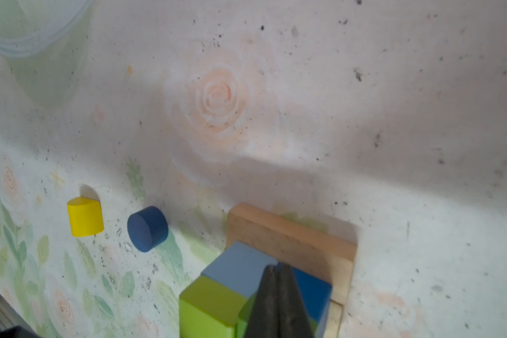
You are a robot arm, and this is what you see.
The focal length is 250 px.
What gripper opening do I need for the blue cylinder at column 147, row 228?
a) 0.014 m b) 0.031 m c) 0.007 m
b
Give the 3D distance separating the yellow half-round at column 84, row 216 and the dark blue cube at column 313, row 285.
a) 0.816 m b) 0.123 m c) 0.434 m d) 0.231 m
d
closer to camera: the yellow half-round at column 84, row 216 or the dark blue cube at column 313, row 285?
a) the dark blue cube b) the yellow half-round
a
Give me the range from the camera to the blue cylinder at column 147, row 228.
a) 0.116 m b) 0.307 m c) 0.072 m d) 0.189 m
d
